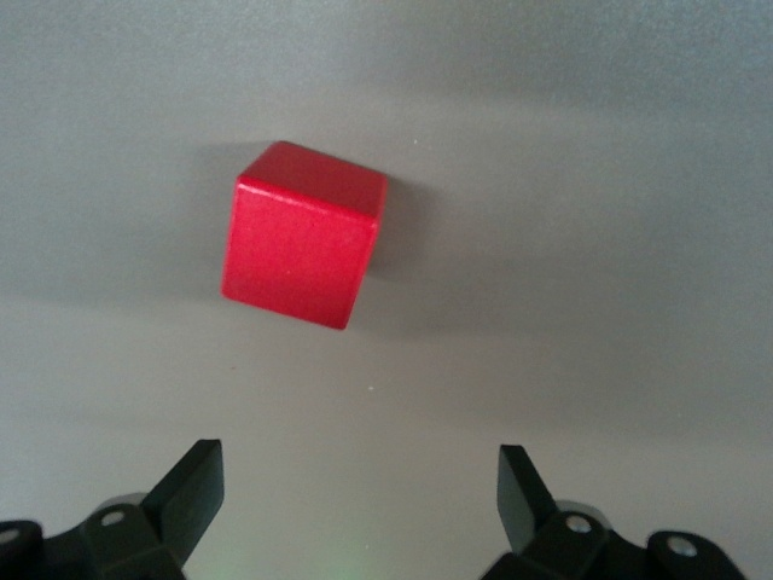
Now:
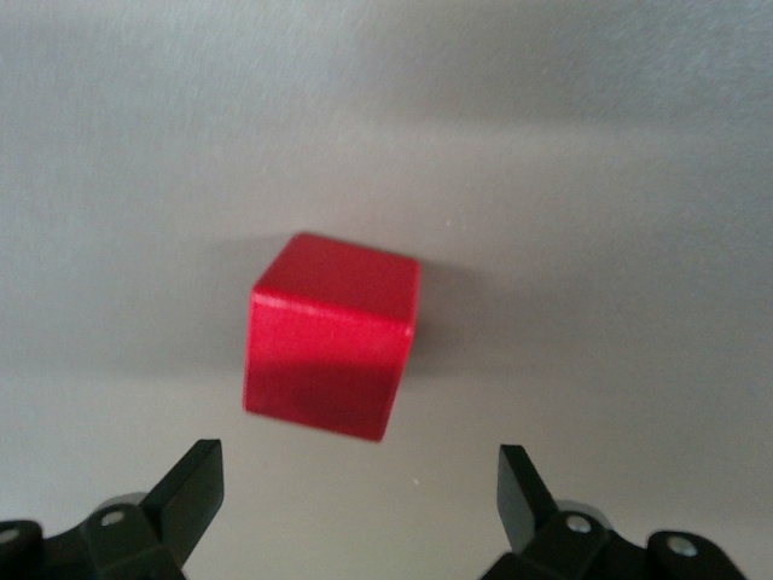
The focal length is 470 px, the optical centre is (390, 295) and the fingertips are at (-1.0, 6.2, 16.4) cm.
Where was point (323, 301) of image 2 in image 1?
[300, 193]
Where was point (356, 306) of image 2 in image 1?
[330, 200]
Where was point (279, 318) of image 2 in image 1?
[261, 205]
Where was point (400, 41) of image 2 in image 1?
out of view
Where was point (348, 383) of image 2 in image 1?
[319, 271]
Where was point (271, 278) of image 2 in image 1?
[254, 171]
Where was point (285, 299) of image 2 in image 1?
[267, 189]
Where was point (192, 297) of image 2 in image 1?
[173, 197]
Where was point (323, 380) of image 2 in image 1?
[296, 266]
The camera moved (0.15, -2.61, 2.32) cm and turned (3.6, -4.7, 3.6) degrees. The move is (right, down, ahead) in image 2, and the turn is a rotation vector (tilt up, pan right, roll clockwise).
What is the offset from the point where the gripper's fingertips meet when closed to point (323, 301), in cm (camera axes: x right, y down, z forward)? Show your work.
In image 1: (300, 193)
Lens distortion: small
Corrected for the turn = (300, 193) rotated by (-3.6, 4.7, -3.6) degrees = (335, 229)
Shift in y = 229 - 301 = -72 px
Pixels from centre = 229 - 295 = -66 px
Depth = (focal length * move down - pixels from centre * move ahead) / shift = (470 * (-2.61) - (-66) * 2.32) / (-72) = (-1226.7 - (-153.12)) / (-72) = -1073.58 / (-72) = 14.9 cm
Right of the camera = (x - centre x) * depth / focal length = (323 - 390) * 14.9 / 470 = -2.1 cm
Down from the camera = (y - centre y) * depth / focal length = (301 - 295) * 14.9 / 470 = 0.2 cm
Offset = (right, down, depth) - fingertips = (-2.1, 0.2, 14.9) - (-1.0, 6.2, 16.4) = (-1.1, -6.0, -1.5) cm
If I closed now, would that point be between the fingertips? no
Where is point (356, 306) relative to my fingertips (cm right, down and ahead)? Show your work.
In image 1: (330, 200)
Lens distortion: small
Corrected for the turn = (330, 200) rotated by (-3.6, 4.7, -3.6) degrees = (364, 234)
Shift in y = 234 - 306 = -72 px
Pixels from centre = 234 - 295 = -61 px
Depth = (focal length * move down - pixels from centre * move ahead) / shift = (470 * (-2.61) - (-61) * 2.32) / (-72) = (-1226.7 - (-141.52)) / (-72) = -1085.18 / (-72) = 15.1 cm
Right of the camera = (x - centre x) * depth / focal length = (356 - 390) * 15.1 / 470 = -1.1 cm
Down from the camera = (y - centre y) * depth / focal length = (306 - 295) * 15.1 / 470 = 0.4 cm
Offset = (right, down, depth) - fingertips = (-1.1, 0.4, 15.1) - (-1.0, 6.2, 16.4) = (-0.1, -5.8, -1.3) cm
If I closed now, would that point be between the fingertips? no
